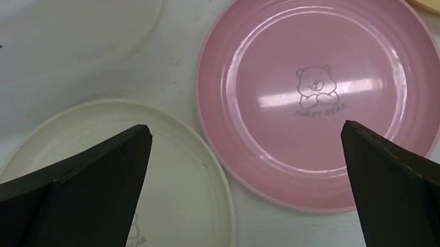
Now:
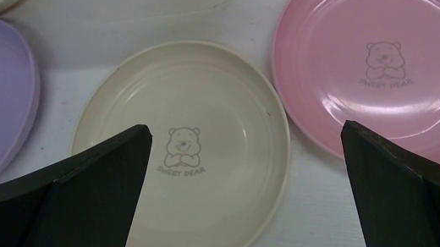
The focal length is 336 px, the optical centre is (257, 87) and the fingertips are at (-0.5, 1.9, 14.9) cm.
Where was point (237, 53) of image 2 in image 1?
[158, 107]
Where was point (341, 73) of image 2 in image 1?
[274, 107]
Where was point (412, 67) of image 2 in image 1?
[344, 89]
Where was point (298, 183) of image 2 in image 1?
[246, 235]
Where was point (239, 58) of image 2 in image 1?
[162, 112]
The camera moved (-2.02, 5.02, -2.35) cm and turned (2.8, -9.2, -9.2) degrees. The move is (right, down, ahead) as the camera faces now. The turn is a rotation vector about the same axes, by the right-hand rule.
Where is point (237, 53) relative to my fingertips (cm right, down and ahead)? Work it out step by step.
Match in image 1: (158, 107)
Lens distortion: small
With the camera's turn undone = (158, 107) rotated by (-2.8, 9.2, 9.2) degrees = (211, 111)
Shift in y = 111 - 53 = 58 px
Pixels from centre = 111 - 87 = 24 px
Depth = (focal length · move down - pixels from centre · move ahead) / shift = (336 · 5.02 - 24 · (-2.35)) / 58 = (1686.72 - (-56.4)) / 58 = 1743.12 / 58 = 30.1 cm
Right of the camera = (x - centre x) · depth / focal length = (237 - 257) · 30.1 / 336 = -1.8 cm
Down from the camera = (y - centre y) · depth / focal length = (53 - 87) · 30.1 / 336 = -3.0 cm
Offset = (right, down, depth) - fingertips = (-1.8, -3.0, 30.1) - (-0.5, 1.9, 14.9) = (-1.3, -4.9, 15.2) cm
Between the fingers? no
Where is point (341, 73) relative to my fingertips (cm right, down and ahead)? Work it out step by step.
Match in image 1: (274, 107)
Lens distortion: small
With the camera's turn undone = (274, 107) rotated by (-2.8, 9.2, 9.2) degrees = (324, 131)
Shift in y = 131 - 73 = 58 px
Pixels from centre = 131 - 87 = 44 px
Depth = (focal length · move down - pixels from centre · move ahead) / shift = (336 · 5.02 - 44 · (-2.35)) / 58 = (1686.72 - (-103.4)) / 58 = 1790.12 / 58 = 30.9 cm
Right of the camera = (x - centre x) · depth / focal length = (341 - 257) · 30.9 / 336 = 7.7 cm
Down from the camera = (y - centre y) · depth / focal length = (73 - 87) · 30.9 / 336 = -1.3 cm
Offset = (right, down, depth) - fingertips = (7.7, -1.3, 30.9) - (-0.5, 1.9, 14.9) = (8.2, -3.2, 16.0) cm
Between the fingers? no
